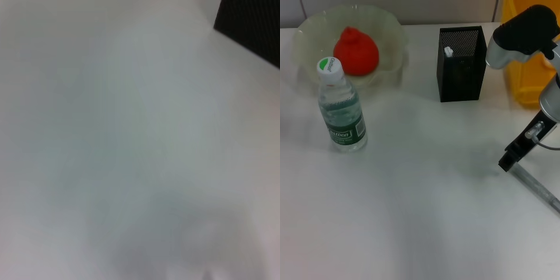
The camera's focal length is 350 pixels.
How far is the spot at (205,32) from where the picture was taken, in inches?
~8.8 inches

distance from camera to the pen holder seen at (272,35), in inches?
~7.7 inches

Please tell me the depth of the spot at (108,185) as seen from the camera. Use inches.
~8.3 inches

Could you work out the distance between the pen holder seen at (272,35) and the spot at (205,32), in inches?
~1.7 inches

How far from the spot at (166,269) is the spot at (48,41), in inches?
~6.2 inches

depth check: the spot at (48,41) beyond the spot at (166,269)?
yep

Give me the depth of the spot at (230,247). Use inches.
~7.9 inches

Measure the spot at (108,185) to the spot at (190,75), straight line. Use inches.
~3.4 inches

